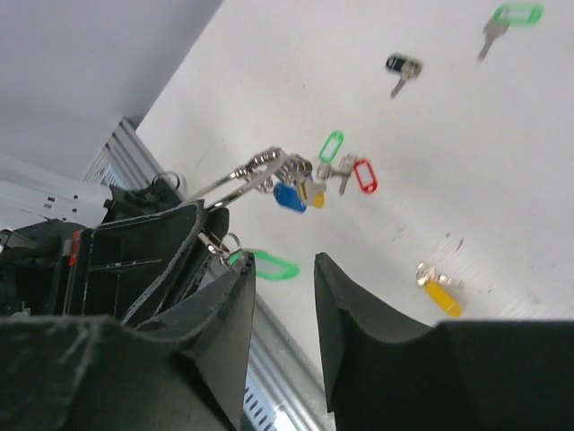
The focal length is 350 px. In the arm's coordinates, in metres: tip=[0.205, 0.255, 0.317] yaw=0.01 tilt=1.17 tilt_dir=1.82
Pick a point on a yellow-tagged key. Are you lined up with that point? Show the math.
Yellow-tagged key: at (447, 303)
Where the gripper would land if lowered straight down: (413, 283)
Offset right in the picture ~ 0.035 m
Offset up in the picture ~ -0.021 m
Picture right, in the arm's axes = (cos(yaw), sin(yaw)) = (cos(0.01), sin(0.01)) = (1.000, 0.010)
Picture up, in the arm's axes = (-sin(yaw), cos(yaw)) = (-0.010, 1.000)
Move = offset right * picture right + offset up * picture up = 0.035 * (1.000, 0.010) + (-0.021) * (-0.010, 1.000) = (0.035, -0.021) m
New position = tip + move = (0.205, 0.255) + (0.035, -0.021) = (0.240, 0.234) m
Length of the move = sqrt(0.035**2 + (-0.021)**2) = 0.041 m
Lined up (within 0.02 m)? 0.041 >= 0.02, so no
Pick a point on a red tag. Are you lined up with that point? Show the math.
Red tag: at (363, 170)
Where the gripper would land if lowered straight down: (413, 283)
Offset right in the picture ~ -0.052 m
Offset up in the picture ~ 0.148 m
Picture right, in the arm's axes = (cos(yaw), sin(yaw)) = (cos(0.01), sin(0.01)) = (1.000, 0.010)
Picture up, in the arm's axes = (-sin(yaw), cos(yaw)) = (-0.010, 1.000)
Move = offset right * picture right + offset up * picture up = -0.052 * (1.000, 0.010) + 0.148 * (-0.010, 1.000) = (-0.053, 0.147) m
New position = tip + move = (0.205, 0.255) + (-0.053, 0.147) = (0.152, 0.402) m
Length of the move = sqrt((-0.053)**2 + 0.147**2) = 0.156 m
Lined up (within 0.02 m)? 0.156 >= 0.02, so no
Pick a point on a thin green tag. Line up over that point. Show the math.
Thin green tag: at (513, 13)
Where the gripper would land if lowered straight down: (413, 283)
Offset right in the picture ~ 0.136 m
Offset up in the picture ~ 0.308 m
Picture right, in the arm's axes = (cos(yaw), sin(yaw)) = (cos(0.01), sin(0.01)) = (1.000, 0.010)
Picture up, in the arm's axes = (-sin(yaw), cos(yaw)) = (-0.010, 1.000)
Move = offset right * picture right + offset up * picture up = 0.136 * (1.000, 0.010) + 0.308 * (-0.010, 1.000) = (0.133, 0.309) m
New position = tip + move = (0.205, 0.255) + (0.133, 0.309) = (0.338, 0.564) m
Length of the move = sqrt(0.133**2 + 0.309**2) = 0.336 m
Lined up to begin with (within 0.02 m)? 0.336 >= 0.02, so no
